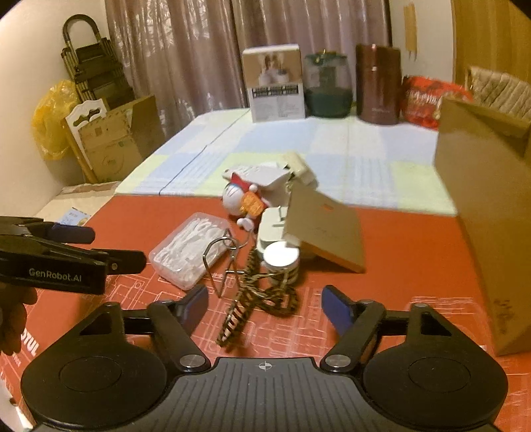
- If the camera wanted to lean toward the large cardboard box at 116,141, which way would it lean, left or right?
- Left.
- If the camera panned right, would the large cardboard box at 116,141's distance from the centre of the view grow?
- Yes.
